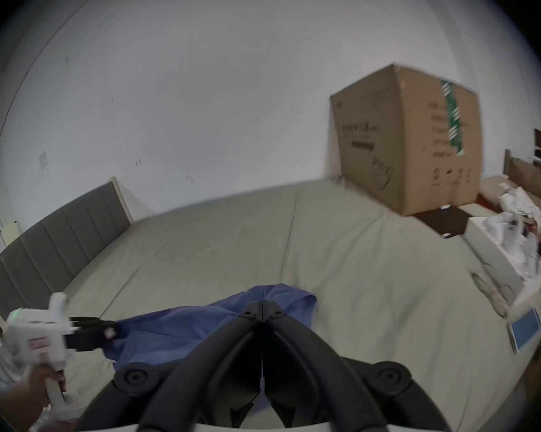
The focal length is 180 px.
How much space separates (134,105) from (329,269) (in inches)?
53.77

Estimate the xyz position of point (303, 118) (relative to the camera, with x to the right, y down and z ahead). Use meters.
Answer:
(0.189, -0.547, 0.928)

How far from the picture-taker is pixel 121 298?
1.223 feet

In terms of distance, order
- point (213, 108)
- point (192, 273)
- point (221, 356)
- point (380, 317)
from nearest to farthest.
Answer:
point (221, 356) → point (380, 317) → point (192, 273) → point (213, 108)

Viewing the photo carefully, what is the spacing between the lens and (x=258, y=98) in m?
0.876

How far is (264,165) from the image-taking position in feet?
3.380

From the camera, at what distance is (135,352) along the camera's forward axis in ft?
0.680

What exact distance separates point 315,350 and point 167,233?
835 millimetres

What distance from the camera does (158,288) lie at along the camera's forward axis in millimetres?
400

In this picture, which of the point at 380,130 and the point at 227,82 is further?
the point at 227,82

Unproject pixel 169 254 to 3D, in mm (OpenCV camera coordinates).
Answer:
(-352, 130, 562)

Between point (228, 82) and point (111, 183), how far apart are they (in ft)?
3.362

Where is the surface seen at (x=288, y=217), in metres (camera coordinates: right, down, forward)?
(0.066, 0.005, 0.649)

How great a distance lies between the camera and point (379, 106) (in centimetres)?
49.0

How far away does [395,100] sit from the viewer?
0.396m

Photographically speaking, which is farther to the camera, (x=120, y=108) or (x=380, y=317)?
(x=120, y=108)

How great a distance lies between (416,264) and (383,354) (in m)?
0.234

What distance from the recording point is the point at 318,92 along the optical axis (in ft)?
2.828

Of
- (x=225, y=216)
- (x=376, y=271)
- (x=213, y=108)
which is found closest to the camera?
(x=376, y=271)

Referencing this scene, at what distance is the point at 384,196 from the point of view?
0.617m

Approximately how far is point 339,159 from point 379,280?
2.859ft

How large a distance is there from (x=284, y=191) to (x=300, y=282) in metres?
0.638
